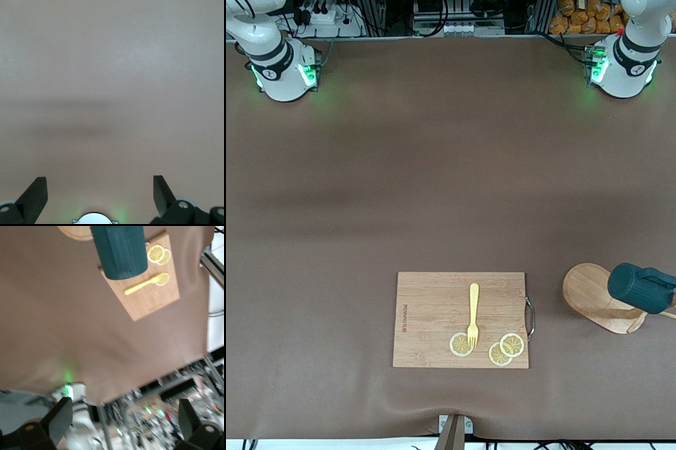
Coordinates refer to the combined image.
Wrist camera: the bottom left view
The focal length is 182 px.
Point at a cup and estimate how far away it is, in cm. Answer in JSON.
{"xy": [119, 249], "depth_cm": 24.3}
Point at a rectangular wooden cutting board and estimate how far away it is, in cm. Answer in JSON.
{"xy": [150, 296], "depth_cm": 74.5}
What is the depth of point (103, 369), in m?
1.180
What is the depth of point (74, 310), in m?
0.679
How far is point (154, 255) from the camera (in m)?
0.582
